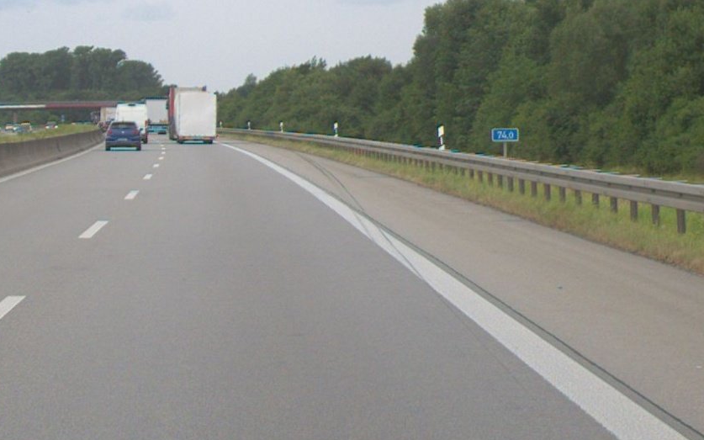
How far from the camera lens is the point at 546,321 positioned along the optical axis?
21.6 metres

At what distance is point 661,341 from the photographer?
64.5ft

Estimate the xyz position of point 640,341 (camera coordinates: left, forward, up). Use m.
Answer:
(-1.95, 19.62, -0.82)

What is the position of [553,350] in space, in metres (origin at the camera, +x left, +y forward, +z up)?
(-1.32, 18.95, -0.85)

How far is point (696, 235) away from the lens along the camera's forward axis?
33.2 metres

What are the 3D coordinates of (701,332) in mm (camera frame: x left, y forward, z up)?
(-2471, 20541, -791)

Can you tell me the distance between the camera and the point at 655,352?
18.7 m

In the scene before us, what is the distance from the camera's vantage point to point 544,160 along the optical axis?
173ft

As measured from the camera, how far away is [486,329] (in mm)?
20646

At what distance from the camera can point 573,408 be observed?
50.1 feet

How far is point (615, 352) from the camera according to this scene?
18926 millimetres

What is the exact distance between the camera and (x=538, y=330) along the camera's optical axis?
2074 cm
